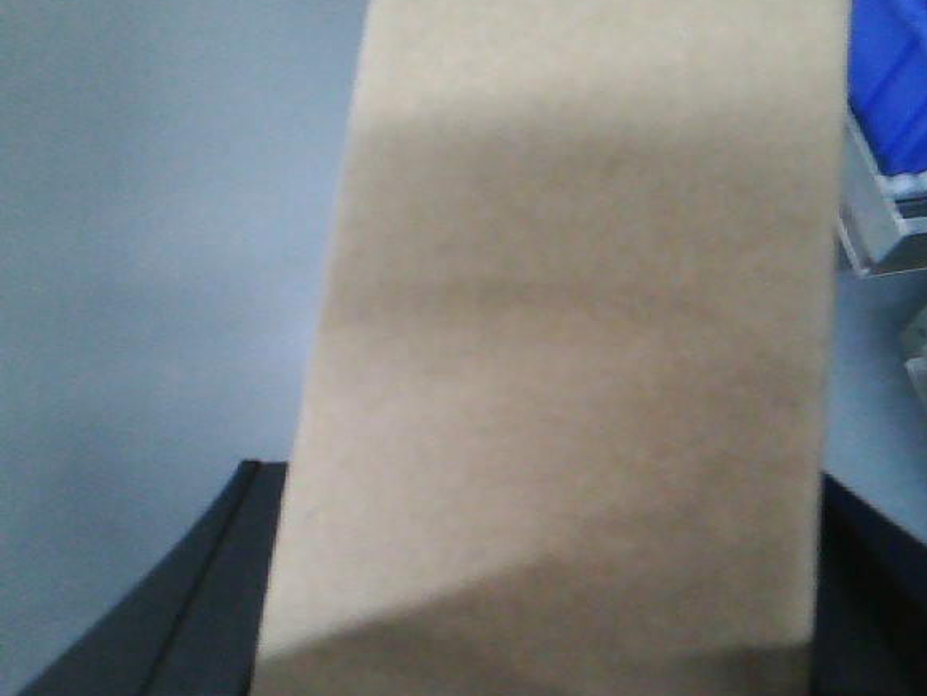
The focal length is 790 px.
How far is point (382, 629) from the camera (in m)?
0.08
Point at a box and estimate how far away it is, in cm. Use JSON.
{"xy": [591, 289], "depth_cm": 8.3}
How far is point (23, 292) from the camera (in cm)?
127.0
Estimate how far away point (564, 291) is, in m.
0.08
